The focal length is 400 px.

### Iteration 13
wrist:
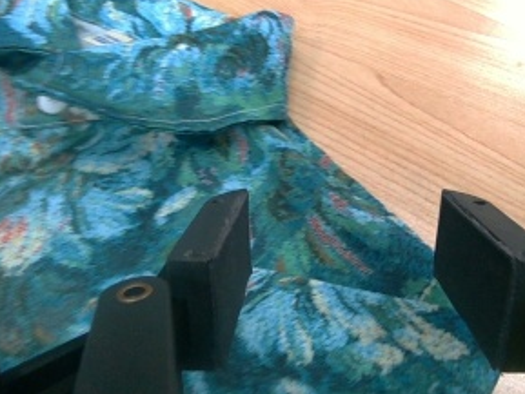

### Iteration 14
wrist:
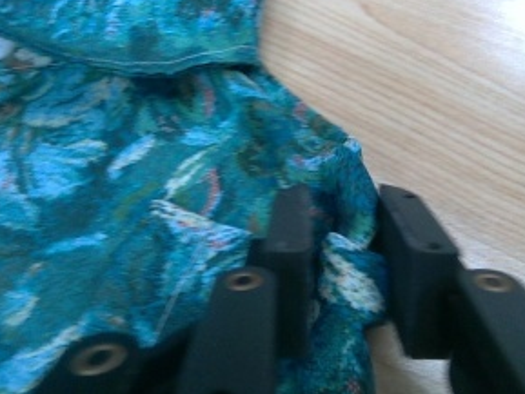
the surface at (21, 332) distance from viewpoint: 0.107 m.
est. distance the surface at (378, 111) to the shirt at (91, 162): 0.094 m.
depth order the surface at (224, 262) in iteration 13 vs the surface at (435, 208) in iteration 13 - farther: The surface at (435, 208) in iteration 13.
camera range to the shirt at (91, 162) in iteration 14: 0.130 m.
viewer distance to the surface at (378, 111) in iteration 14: 0.131 m.
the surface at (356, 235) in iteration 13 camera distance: 0.126 m.
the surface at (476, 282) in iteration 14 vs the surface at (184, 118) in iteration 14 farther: The surface at (184, 118) in iteration 14.
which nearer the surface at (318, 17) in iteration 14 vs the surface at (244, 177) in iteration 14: The surface at (244, 177) in iteration 14.
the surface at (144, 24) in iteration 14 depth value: 0.135 m.
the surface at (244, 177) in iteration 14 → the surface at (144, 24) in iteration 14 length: 0.062 m.
